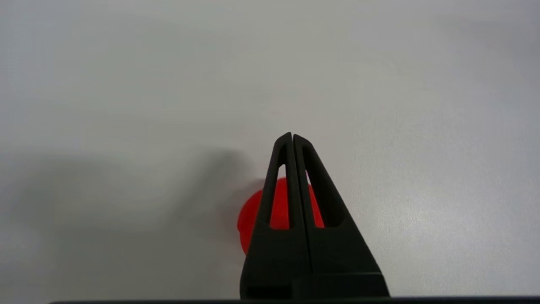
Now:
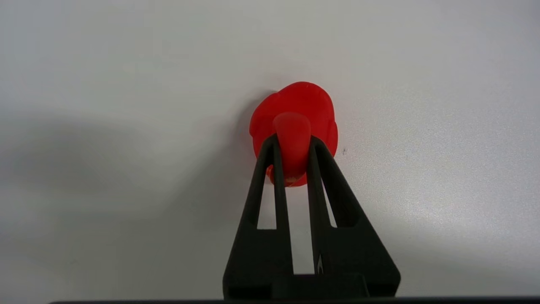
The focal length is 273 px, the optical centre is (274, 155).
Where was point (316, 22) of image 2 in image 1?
[292, 108]
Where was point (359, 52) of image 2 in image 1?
[334, 133]
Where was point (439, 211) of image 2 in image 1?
[427, 282]
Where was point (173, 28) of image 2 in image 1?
[158, 128]
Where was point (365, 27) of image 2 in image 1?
[337, 108]
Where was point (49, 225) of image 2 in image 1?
out of view
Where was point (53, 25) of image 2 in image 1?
[46, 136]
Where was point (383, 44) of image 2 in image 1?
[356, 123]
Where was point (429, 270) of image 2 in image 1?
out of view
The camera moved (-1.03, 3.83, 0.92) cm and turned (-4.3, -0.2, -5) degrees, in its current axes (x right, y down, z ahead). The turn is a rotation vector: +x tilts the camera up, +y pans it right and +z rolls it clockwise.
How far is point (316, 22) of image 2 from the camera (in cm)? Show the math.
Same point in image 1: (292, 108)
Lens distortion: small
Corrected for the turn = (292, 108) rotated by (4.3, 0.2, 5) degrees = (298, 88)
Shift in y = 88 - 22 = 66 px
Pixels from centre = 88 - 155 = -67 px
Depth = (focal length · move down - pixels from centre · move ahead) / shift = (273 · 3.83 - (-67) · 0.92) / 66 = (1045.59 - (-61.64)) / 66 = 1107.23 / 66 = 16.8 cm
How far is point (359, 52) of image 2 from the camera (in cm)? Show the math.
Same point in image 1: (334, 133)
Lens distortion: small
Corrected for the turn = (334, 133) rotated by (4.3, 0.2, 5) degrees = (338, 118)
Shift in y = 118 - 52 = 66 px
Pixels from centre = 118 - 155 = -37 px
Depth = (focal length · move down - pixels from centre · move ahead) / shift = (273 · 3.83 - (-37) · 0.92) / 66 = (1045.59 - (-34.04)) / 66 = 1079.63 / 66 = 16.4 cm
